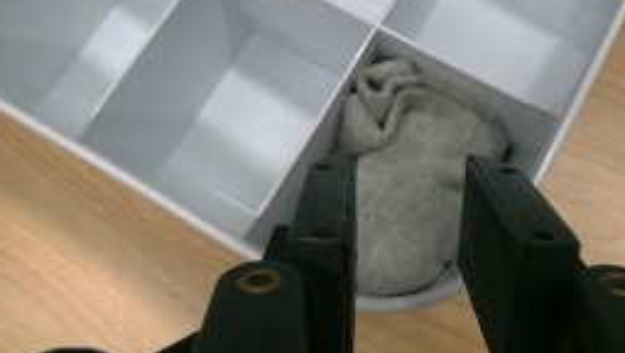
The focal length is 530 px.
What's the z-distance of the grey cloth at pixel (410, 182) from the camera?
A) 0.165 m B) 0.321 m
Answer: A
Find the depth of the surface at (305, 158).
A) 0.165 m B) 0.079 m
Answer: A
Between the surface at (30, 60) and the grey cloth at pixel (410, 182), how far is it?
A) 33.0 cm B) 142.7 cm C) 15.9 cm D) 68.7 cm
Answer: C
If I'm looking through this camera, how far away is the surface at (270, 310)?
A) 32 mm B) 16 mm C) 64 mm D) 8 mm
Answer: C
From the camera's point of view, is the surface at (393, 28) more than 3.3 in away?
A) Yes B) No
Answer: A
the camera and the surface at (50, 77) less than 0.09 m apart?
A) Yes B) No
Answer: B
